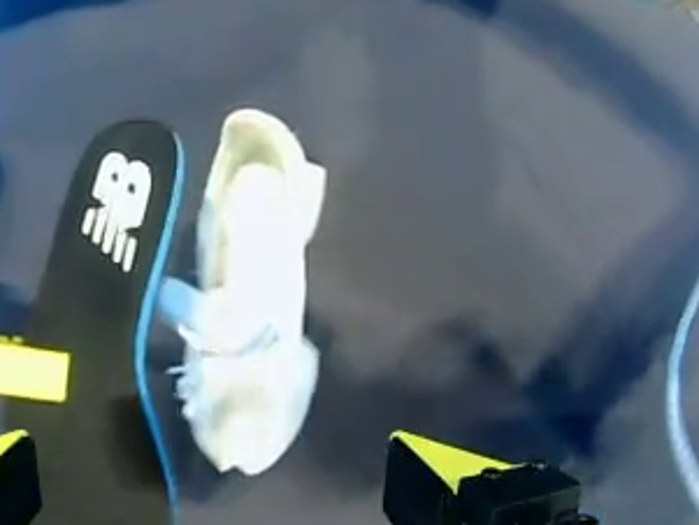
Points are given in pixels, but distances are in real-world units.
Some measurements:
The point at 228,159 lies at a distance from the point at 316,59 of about 18.0 centimetres.
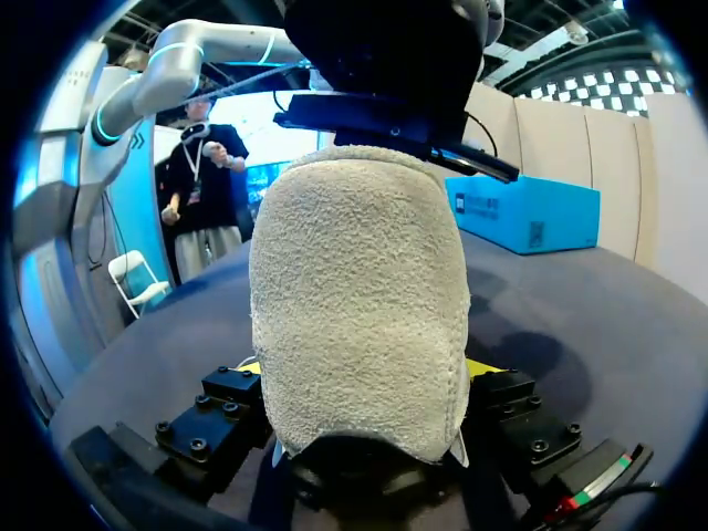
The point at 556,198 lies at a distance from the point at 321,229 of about 46.7 centimetres.
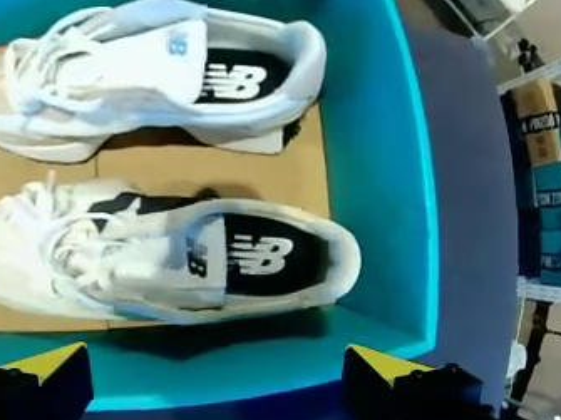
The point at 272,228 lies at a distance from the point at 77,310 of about 14.9 centimetres.
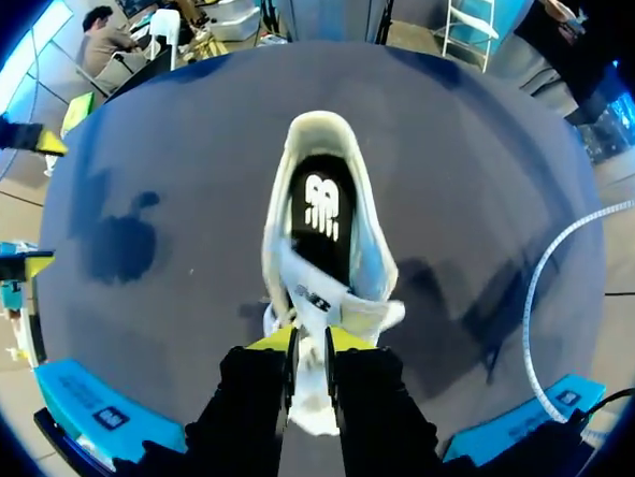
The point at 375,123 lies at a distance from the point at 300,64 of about 16.4 centimetres.
